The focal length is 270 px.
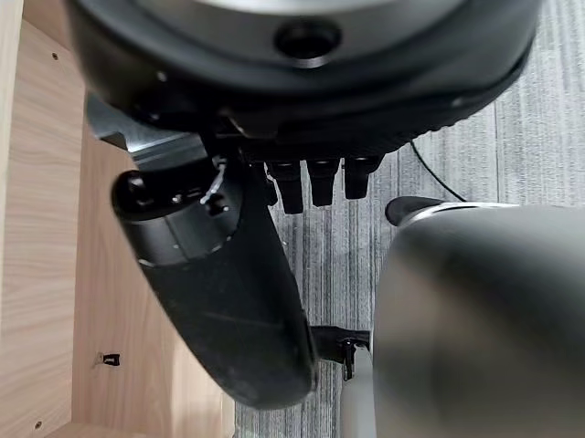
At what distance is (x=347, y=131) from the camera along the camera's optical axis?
61 mm

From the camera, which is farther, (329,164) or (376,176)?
(376,176)

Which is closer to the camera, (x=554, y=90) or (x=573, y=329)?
(x=573, y=329)

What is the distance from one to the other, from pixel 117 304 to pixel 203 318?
0.550 metres

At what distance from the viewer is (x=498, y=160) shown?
525mm

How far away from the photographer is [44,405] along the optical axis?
472 mm

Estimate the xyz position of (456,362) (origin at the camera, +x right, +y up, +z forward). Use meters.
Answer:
(0.046, -0.038, 0.078)

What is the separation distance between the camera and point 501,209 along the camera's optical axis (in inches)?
3.46

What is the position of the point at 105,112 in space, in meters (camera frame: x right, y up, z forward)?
(-0.036, 0.022, 0.054)

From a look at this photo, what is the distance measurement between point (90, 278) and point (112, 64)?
0.609 metres

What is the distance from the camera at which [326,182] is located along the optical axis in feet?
0.426

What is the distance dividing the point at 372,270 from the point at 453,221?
1.645 ft

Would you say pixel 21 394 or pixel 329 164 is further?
pixel 21 394

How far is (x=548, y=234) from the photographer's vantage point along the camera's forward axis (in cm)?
7.4

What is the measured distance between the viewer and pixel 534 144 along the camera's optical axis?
0.517 m

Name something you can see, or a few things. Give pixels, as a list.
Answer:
- wood panel (45, 229)

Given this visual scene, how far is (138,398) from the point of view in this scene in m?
0.506

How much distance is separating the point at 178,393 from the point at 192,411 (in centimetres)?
4.0
